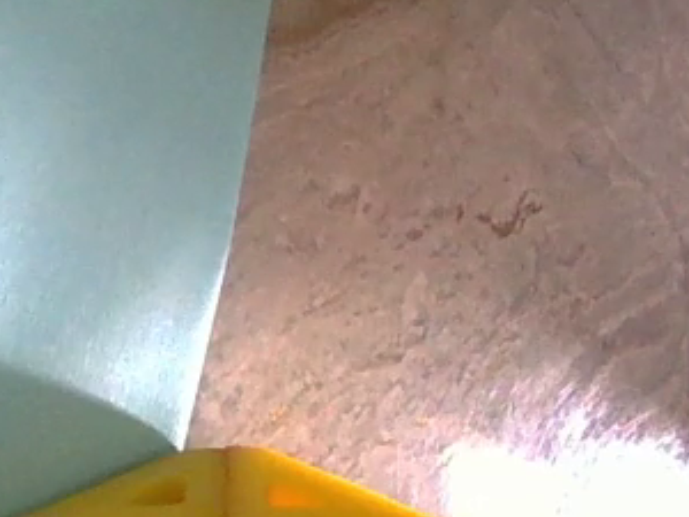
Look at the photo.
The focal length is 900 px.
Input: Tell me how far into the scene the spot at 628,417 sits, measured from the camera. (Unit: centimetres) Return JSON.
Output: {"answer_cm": 17.6}
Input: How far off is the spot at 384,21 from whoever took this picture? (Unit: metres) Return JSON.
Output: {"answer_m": 0.104}
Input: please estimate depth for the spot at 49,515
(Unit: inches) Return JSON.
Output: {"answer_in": 3.0}
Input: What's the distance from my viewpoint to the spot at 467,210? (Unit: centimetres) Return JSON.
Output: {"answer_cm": 12.4}
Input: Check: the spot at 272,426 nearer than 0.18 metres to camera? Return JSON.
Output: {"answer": true}
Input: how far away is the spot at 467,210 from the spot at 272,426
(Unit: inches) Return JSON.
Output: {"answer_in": 1.6}
